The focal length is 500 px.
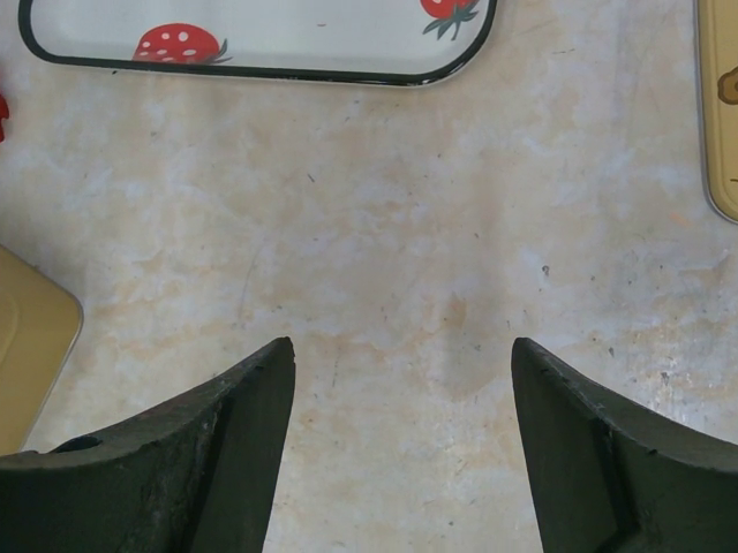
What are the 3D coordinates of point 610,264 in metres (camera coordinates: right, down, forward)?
(0.133, -0.007, 0.262)

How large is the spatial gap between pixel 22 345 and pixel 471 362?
0.935 feet

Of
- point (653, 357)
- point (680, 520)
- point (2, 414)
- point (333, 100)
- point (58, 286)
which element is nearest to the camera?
point (680, 520)

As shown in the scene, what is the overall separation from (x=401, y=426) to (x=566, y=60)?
23.5 centimetres

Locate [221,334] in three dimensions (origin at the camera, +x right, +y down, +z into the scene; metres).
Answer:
(-0.095, 0.038, 0.337)

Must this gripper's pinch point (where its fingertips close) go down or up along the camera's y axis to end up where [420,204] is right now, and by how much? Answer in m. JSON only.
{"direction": "up", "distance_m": 0.065}

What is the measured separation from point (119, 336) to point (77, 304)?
4.3cm

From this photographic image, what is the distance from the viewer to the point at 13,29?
1.381 feet

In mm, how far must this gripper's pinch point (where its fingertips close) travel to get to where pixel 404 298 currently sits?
151

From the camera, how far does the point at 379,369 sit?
11.82 inches

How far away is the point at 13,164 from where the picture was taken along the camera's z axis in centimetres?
40.9

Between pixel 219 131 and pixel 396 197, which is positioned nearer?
pixel 396 197

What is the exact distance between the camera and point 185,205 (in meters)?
0.355

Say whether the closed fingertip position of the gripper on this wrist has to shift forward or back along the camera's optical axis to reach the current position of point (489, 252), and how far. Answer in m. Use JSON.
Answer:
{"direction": "forward", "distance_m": 0.136}

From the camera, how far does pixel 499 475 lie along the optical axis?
272 millimetres

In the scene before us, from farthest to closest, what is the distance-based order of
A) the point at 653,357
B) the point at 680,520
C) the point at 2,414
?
the point at 2,414 → the point at 653,357 → the point at 680,520

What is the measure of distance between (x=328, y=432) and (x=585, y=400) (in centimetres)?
23.7

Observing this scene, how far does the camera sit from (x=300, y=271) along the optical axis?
32.3cm

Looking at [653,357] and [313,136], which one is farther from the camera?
[313,136]

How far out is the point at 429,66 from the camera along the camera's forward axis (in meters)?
0.302

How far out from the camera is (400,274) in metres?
0.301

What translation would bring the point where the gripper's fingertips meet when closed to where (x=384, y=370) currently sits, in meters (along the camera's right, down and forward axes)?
(-0.001, 0.035, 0.151)

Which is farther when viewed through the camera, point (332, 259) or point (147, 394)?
point (147, 394)

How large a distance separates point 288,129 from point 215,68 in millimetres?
63

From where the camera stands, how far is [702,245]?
0.248 m

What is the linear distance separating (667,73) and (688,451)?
267 millimetres

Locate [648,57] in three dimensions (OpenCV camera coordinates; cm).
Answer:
(15.7, -12.4, 26.5)
